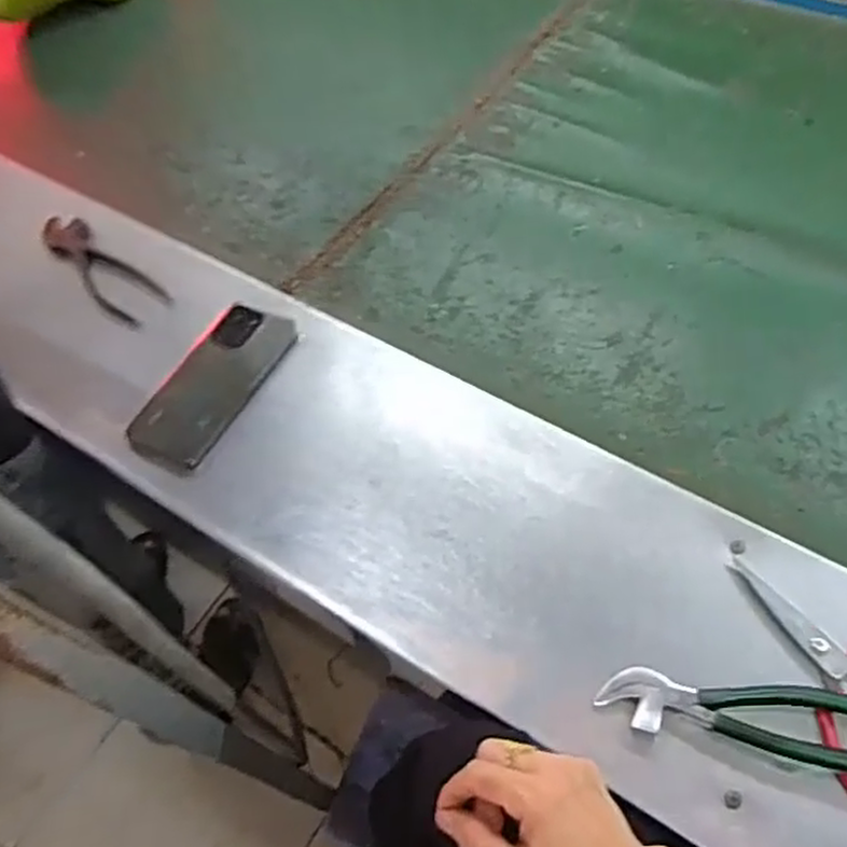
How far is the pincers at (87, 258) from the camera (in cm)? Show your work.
Opposite edges: (42, 238), (140, 322)
Physical span across the view: about 13.5 cm
Apparent span = sqrt((140 - 42)^2 + (322 - 238)^2) = 129 px
Focal length: about 770 px
Depth = focal length * physical span / apparent span = 770 * 13.5 / 129 = 80.6 cm
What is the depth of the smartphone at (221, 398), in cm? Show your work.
Opposite edges: (270, 313), (153, 460)
Physical span across the view: about 17.5 cm
Apparent span = sqrt((270 - 153)^2 + (460 - 313)^2) = 188 px
Depth = focal length * physical span / apparent span = 770 * 17.5 / 188 = 71.7 cm
